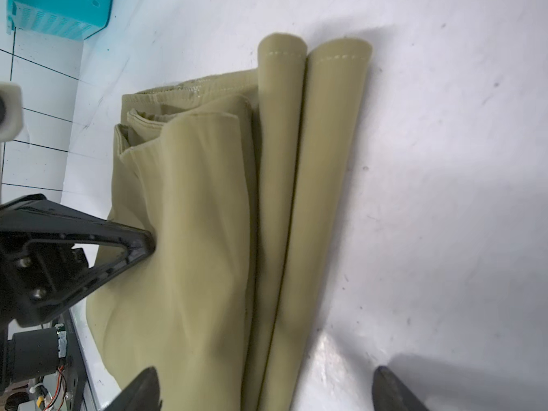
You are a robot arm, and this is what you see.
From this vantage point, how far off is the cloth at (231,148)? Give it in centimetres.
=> roughly 10.8 centimetres
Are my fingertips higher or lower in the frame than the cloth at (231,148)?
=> lower
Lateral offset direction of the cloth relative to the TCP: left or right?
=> left
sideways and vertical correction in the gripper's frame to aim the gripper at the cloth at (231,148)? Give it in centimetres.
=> left: 1.5 centimetres, then up: 6.5 centimetres
